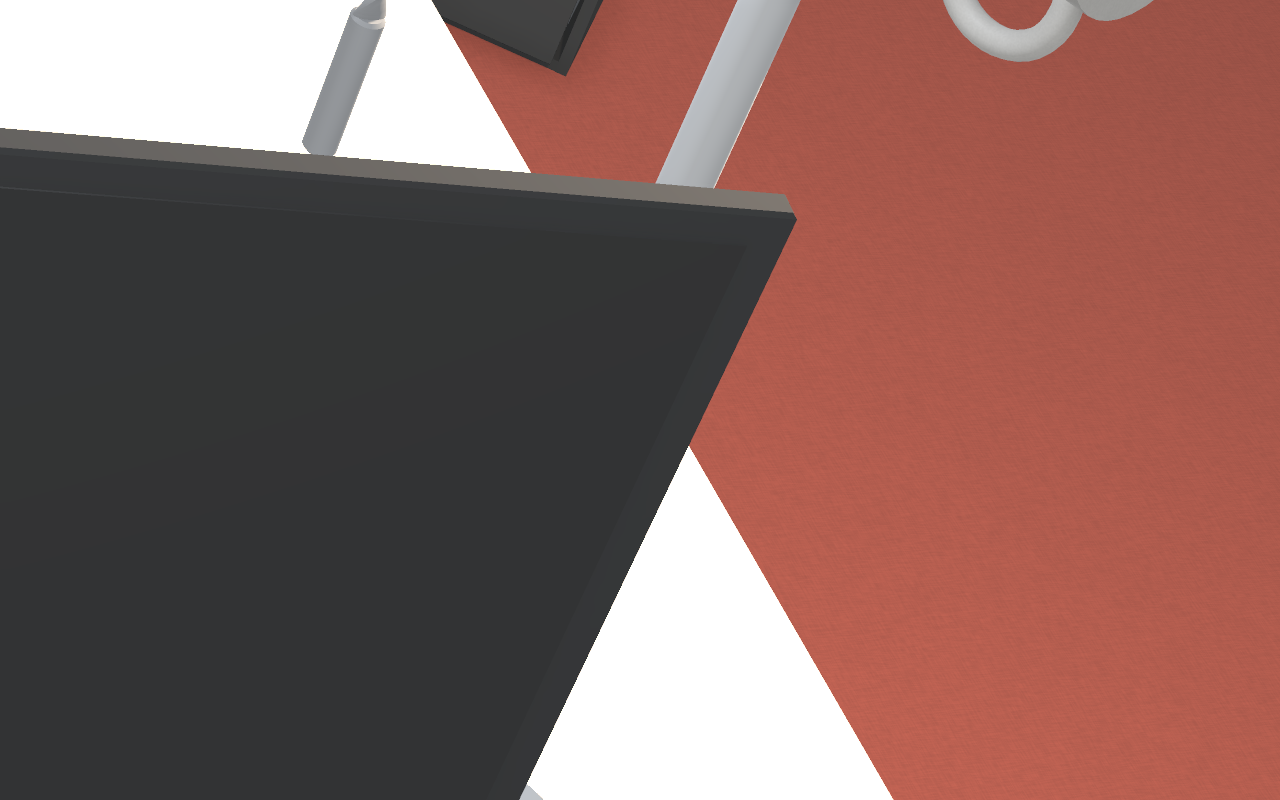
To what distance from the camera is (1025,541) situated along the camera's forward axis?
10.215ft

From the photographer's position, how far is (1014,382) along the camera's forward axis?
326.4 cm

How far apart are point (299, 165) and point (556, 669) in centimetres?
17.6

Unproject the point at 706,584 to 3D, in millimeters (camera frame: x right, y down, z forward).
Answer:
(24, 68, 1496)

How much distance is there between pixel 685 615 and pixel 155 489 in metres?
0.625

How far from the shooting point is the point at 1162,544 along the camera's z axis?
3.171 metres

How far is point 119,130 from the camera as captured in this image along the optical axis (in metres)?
1.577

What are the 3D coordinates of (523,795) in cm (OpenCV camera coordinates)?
(-3.9, 13.2, 135.9)

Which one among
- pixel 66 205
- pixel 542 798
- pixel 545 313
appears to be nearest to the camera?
pixel 66 205

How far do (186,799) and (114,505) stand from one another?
0.102 m

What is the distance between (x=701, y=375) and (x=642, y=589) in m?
0.592

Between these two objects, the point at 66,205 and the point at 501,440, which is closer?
the point at 66,205

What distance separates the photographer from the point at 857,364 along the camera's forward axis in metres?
3.209

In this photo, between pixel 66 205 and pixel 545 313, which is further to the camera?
pixel 545 313

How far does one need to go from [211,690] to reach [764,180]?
8.060 feet

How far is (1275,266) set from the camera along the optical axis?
11.570 ft

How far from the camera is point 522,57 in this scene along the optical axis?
3366mm

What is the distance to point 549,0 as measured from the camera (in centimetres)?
331.6

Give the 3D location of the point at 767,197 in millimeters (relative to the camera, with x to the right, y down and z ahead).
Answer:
(27, -43, 869)

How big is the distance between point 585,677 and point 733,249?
58.3 centimetres

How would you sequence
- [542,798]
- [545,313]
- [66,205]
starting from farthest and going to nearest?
[542,798]
[545,313]
[66,205]

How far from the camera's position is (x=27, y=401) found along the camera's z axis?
0.839 m

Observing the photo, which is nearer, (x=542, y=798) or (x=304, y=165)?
(x=304, y=165)
